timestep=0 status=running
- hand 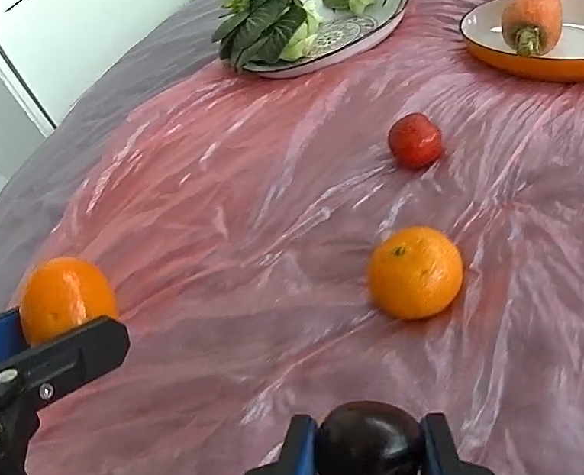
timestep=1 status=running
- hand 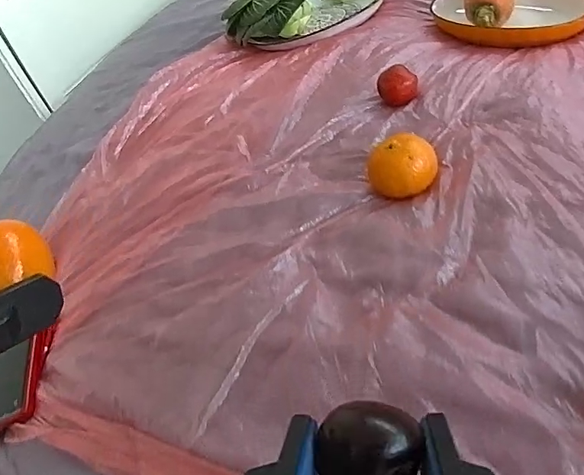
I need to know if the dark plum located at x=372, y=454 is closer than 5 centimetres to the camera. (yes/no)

no

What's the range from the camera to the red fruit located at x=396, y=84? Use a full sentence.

Along the camera's viewing axis, the red fruit located at x=396, y=84 is 35 centimetres out.

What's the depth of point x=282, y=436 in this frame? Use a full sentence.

Along the camera's viewing axis, point x=282, y=436 is 21 centimetres out.

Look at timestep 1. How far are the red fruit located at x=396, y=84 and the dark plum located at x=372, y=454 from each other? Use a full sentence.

The actual distance between the red fruit located at x=396, y=84 and the dark plum located at x=372, y=454 is close to 31 centimetres.

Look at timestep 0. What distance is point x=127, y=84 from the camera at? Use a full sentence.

The camera sees point x=127, y=84 at a depth of 59 centimetres.

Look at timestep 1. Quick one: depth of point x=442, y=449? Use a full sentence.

By my estimate, point x=442, y=449 is 9 centimetres from the camera.

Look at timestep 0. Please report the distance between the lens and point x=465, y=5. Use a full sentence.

Measured from the camera, point x=465, y=5 is 42 centimetres away.

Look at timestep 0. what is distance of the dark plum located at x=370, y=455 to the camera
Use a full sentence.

Relative to the camera, the dark plum located at x=370, y=455 sits at a depth of 10 centimetres.

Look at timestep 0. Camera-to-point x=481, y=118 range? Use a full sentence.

By my estimate, point x=481, y=118 is 29 centimetres from the camera.

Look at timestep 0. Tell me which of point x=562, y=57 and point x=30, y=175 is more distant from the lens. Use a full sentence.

Of point x=562, y=57 and point x=30, y=175, the one farther from the camera is point x=30, y=175.

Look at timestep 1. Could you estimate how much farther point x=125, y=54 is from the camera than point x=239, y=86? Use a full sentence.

Relative to point x=239, y=86, point x=125, y=54 is further back by 25 centimetres.

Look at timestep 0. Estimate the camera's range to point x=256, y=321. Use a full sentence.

Point x=256, y=321 sits 25 centimetres from the camera.

